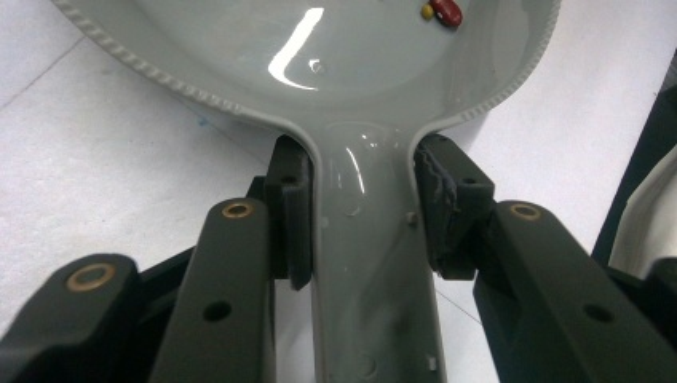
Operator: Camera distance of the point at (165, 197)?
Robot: 0.105 metres
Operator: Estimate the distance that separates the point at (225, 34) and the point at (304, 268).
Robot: 0.077 metres
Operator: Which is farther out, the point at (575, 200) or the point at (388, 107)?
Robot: The point at (575, 200)
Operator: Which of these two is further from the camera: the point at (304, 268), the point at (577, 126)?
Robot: The point at (577, 126)
